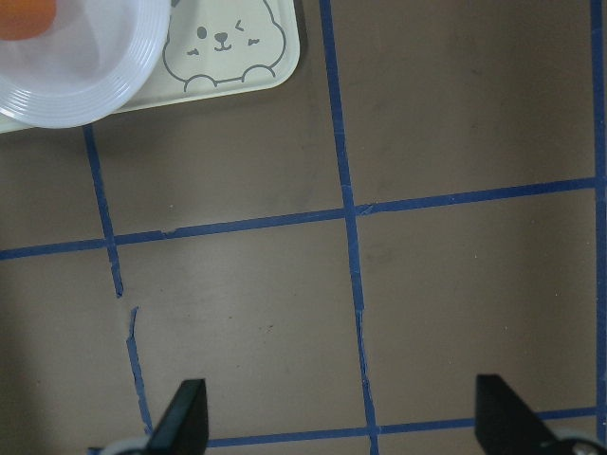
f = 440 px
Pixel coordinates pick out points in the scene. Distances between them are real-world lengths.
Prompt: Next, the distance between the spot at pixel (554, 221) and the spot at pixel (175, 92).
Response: 0.381 meters.

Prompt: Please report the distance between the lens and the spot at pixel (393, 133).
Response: 0.415 meters.

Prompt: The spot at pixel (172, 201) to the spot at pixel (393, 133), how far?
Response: 0.225 meters.

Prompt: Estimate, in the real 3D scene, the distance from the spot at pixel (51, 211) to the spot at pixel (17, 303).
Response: 0.109 meters.

